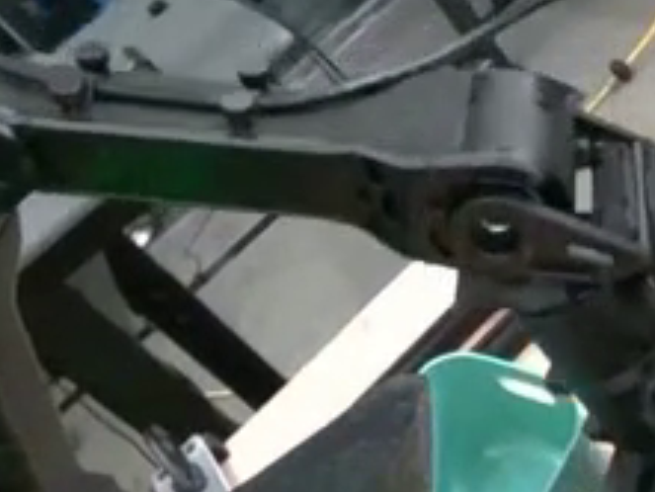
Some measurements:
the spot at (330, 120) camera depth	0.37 metres.
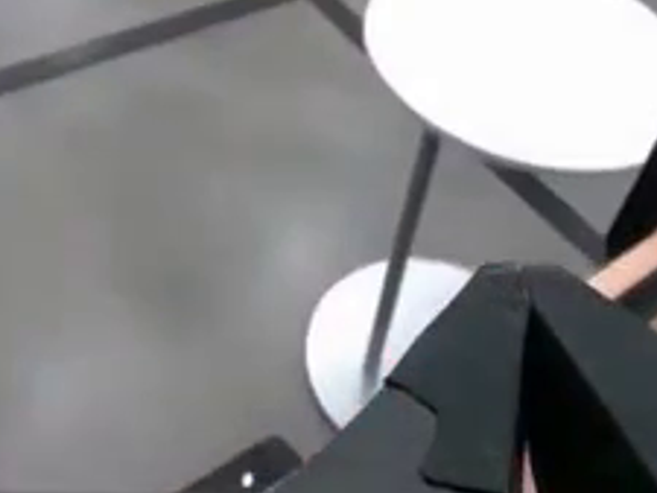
the spot at (261, 144) camera depth	1.88 metres.
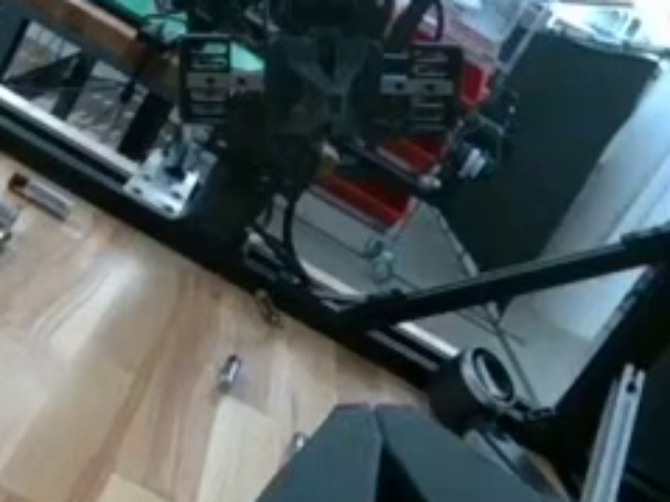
the spot at (4, 293) camera depth	0.52 metres.
